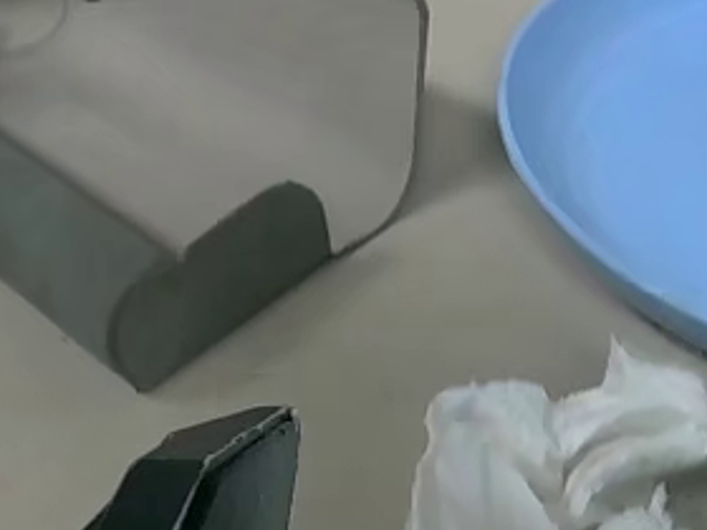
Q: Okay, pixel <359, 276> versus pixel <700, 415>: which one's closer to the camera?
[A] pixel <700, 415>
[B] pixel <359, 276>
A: A
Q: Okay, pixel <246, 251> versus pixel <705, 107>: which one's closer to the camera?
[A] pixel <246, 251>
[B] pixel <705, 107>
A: A
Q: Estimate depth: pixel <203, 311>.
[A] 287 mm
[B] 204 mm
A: B
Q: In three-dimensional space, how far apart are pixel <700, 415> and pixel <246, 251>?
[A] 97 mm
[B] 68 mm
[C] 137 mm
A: A
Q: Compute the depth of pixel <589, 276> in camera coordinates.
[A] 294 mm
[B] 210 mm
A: B
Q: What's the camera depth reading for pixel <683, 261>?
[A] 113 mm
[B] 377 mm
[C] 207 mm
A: C
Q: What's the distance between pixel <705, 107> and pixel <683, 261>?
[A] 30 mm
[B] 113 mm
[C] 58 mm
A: C
